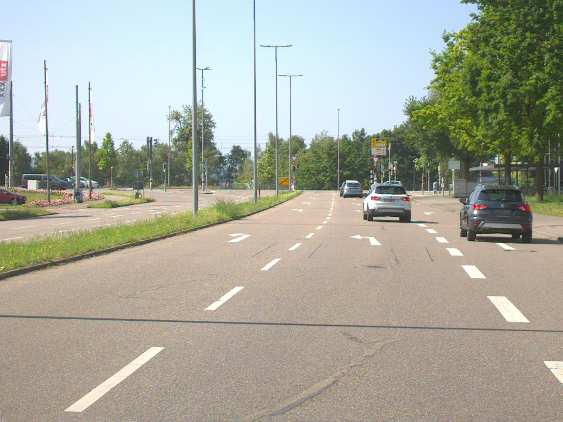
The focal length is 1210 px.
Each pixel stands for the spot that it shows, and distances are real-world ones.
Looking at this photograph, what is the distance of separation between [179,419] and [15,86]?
241ft

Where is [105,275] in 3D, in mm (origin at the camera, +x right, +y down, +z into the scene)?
(-2668, 967, 18244)

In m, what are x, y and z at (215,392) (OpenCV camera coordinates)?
(-0.48, 1.31, 8.80)

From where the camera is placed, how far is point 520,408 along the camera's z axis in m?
8.38

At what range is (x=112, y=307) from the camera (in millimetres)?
14062

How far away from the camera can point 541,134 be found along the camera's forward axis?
65273 millimetres

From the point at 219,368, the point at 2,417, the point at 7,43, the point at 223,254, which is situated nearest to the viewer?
the point at 2,417

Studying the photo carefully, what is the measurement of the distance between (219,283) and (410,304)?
3.52 metres

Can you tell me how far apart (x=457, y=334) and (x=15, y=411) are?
5.59 m

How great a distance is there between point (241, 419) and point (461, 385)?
2.12 metres

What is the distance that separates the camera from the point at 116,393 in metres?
8.63

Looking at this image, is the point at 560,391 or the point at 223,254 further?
the point at 223,254

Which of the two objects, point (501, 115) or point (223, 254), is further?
point (501, 115)

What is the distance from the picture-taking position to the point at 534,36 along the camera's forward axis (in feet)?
169

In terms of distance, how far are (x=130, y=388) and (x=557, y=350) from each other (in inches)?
167

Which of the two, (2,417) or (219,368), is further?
(219,368)

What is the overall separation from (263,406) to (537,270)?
13654 millimetres

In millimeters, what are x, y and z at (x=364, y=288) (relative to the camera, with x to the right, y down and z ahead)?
(1168, 1086, 16907)

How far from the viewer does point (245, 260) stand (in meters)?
22.3

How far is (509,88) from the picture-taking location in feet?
197

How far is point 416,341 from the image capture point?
11.7m

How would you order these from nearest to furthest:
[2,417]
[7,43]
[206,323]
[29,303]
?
[2,417] < [206,323] < [29,303] < [7,43]

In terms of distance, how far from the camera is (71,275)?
18.1m
